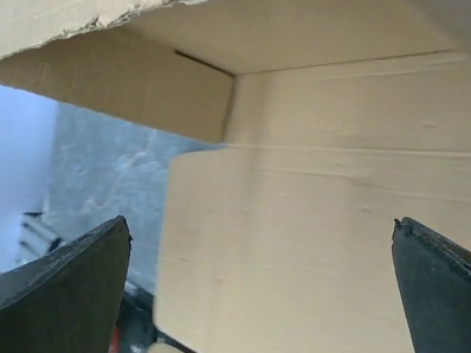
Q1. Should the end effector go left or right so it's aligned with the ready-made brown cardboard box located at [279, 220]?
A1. For the ready-made brown cardboard box located at [279, 220], it's right.

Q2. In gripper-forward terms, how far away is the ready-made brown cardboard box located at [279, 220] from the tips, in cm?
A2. Around 10.6 cm forward.

